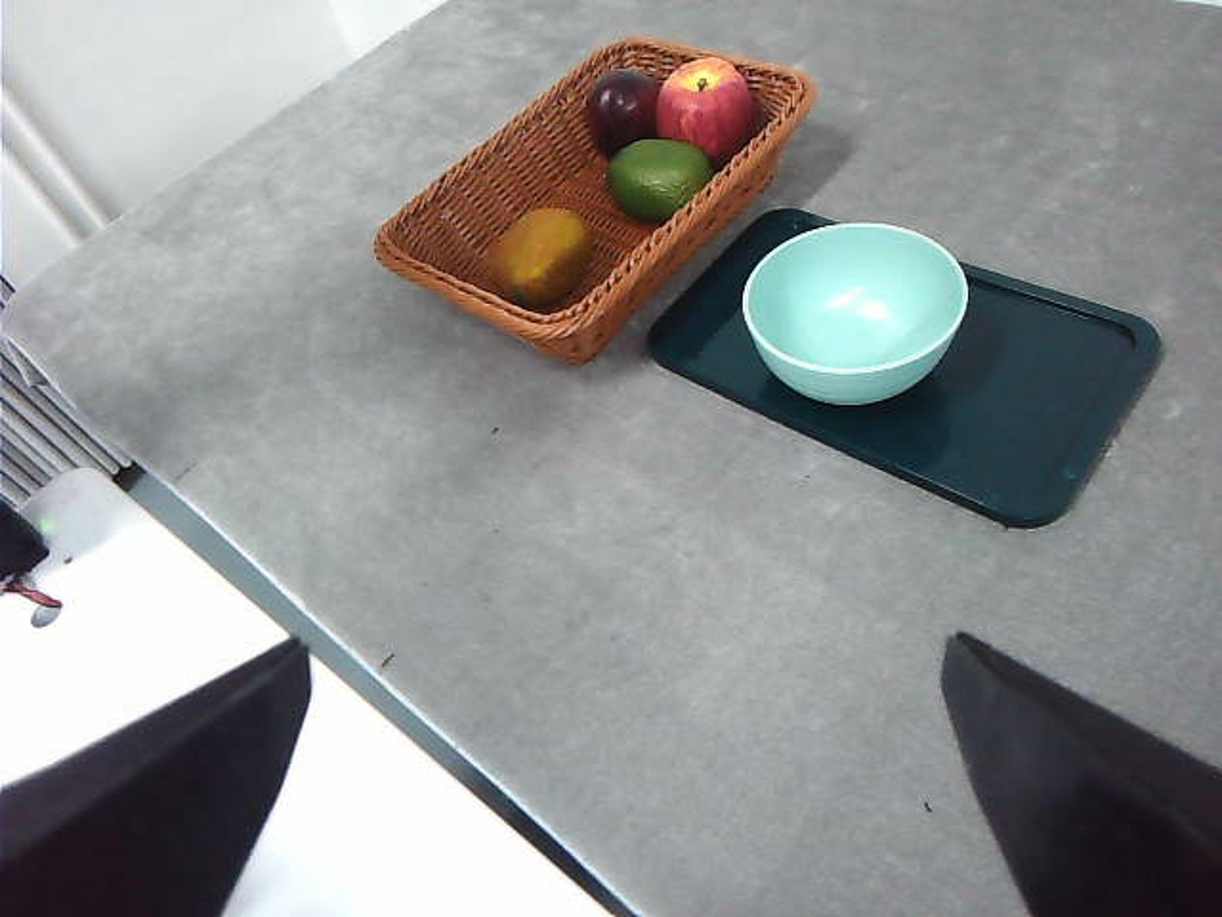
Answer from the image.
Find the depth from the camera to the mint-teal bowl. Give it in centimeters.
about 53.2cm
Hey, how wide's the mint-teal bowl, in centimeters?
about 12.2cm
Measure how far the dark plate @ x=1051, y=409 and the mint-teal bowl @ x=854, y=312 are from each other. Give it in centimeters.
about 12.6cm
